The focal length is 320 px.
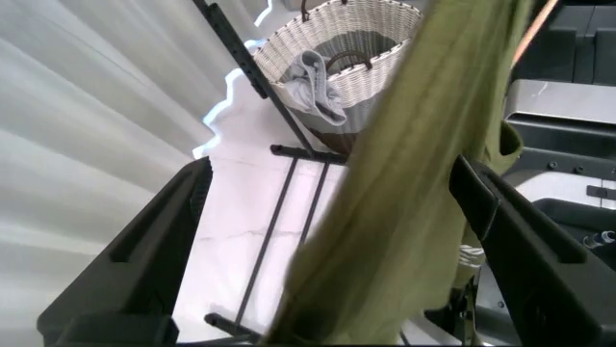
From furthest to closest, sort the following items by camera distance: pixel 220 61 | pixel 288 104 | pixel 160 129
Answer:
pixel 220 61, pixel 160 129, pixel 288 104

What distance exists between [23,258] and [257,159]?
2.794 ft

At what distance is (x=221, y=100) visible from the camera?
157.6 cm

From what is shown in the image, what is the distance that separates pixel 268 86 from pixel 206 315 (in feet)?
2.804

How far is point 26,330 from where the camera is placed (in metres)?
0.983

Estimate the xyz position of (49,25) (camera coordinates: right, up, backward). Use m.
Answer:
(-0.743, 0.429, -0.886)

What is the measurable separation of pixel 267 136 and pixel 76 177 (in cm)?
73.4

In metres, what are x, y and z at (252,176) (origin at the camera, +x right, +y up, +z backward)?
(-0.239, -0.010, -1.367)

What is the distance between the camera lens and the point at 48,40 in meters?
0.890

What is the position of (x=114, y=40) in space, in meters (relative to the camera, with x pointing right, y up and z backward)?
(-0.649, 0.449, -1.035)

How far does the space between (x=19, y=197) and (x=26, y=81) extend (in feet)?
1.097

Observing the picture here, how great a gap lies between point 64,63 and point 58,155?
11.13 inches

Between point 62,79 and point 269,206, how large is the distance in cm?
80.2

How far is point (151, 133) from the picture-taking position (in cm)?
122.1

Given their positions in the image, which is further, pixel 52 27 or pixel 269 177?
pixel 269 177

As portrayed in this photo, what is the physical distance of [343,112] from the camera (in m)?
0.896

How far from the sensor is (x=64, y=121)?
0.972m

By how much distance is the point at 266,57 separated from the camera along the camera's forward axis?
104.2cm

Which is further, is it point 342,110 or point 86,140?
point 86,140

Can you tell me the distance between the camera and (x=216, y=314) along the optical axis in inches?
45.70

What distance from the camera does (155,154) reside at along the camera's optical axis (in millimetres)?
1283

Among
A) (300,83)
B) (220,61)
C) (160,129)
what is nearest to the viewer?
(300,83)

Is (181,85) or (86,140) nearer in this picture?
(86,140)
